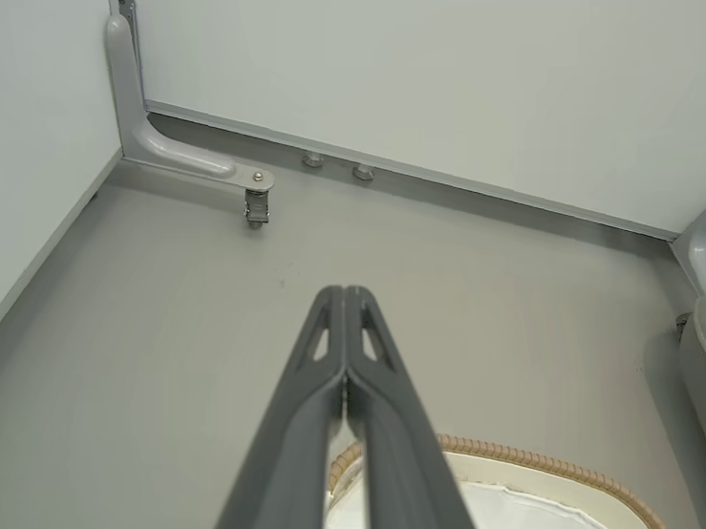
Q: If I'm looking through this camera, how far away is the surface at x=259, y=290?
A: Maybe 662 millimetres.
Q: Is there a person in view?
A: No, nobody is in view.
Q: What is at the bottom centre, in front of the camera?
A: A grey two-fingered gripper
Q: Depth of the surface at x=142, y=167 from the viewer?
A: The camera is 793 millimetres from the surface at x=142, y=167.
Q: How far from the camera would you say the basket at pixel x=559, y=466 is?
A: Roughly 408 millimetres from the viewpoint.
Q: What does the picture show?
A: A closed grey gripper points over a plain grey floor, with white panels on metal feet behind and a cream-lined container with a woven tan rim at the bottom.
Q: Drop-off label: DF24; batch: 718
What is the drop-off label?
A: The drop-off label is DF24.
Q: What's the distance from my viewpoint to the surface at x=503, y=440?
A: Roughly 579 millimetres.
